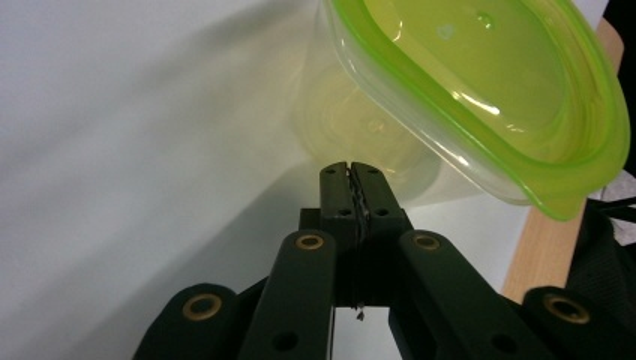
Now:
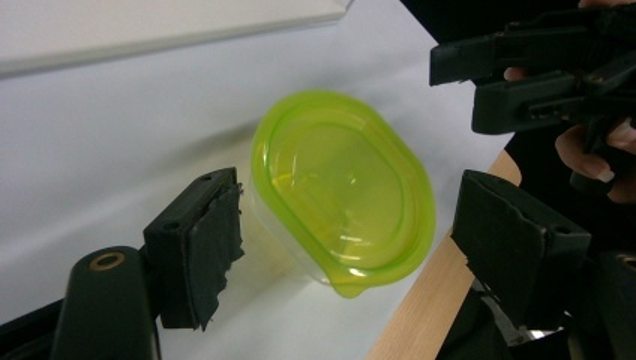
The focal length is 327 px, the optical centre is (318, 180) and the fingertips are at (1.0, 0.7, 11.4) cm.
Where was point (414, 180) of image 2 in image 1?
[563, 20]
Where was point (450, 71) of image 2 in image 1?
out of view
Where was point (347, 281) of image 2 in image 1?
[553, 189]
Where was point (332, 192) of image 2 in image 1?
[465, 43]
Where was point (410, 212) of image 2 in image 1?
[567, 71]
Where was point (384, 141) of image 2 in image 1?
out of view
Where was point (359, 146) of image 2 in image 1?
out of view
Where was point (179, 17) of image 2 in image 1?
out of view
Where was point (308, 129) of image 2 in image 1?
out of view
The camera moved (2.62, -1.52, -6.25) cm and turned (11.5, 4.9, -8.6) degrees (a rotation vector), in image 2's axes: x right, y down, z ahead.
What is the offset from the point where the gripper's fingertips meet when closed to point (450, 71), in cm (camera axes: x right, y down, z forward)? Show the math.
Same point in image 1: out of view, so can't triangulate
Depth ≈ 21.1 cm
Right of the camera = (x − centre x) × depth ÷ focal length = (450 − 318) × 21.1 ÷ 327 = 8.5 cm
Down from the camera = (y − centre y) × depth ÷ focal length = (71 − 180) × 21.1 ÷ 327 = -7.0 cm
From the fingertips = (right, down, depth) − fingertips = (8.5, -7.0, 21.1) − (1.0, 0.7, 11.4) = (7.5, -7.7, 9.7) cm
Between the fingers? no
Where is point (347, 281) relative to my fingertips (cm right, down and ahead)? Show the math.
Same point in image 1: (553, 189)
Lens distortion: small
Corrected for the turn = (553, 189) rotated by (-11.5, -4.9, 8.6) degrees = (512, 286)
Disparity in x = 512 − 347 = 165 px
Pixels from centre = 512 − 318 = 194 px
Depth = (focal length × move right − pixels from centre × move ahead) ÷ disparity = (327 × 2.62 − 194 × (-6.25)) ÷ 165 = (856.74 − (-1212.5)) ÷ 165 = 2069.24 ÷ 165 = 12.5 cm
Right of the camera = (x − centre x) × depth ÷ focal length = (347 − 318) × 12.5 ÷ 327 = 1.1 cm
Down from the camera = (y − centre y) × depth ÷ focal length = (281 − 180) × 12.5 ÷ 327 = 3.9 cm
From the fingertips = (right, down, depth) − fingertips = (1.1, 3.9, 12.5) − (1.0, 0.7, 11.4) = (0.1, 3.2, 1.1) cm
Between the fingers? no
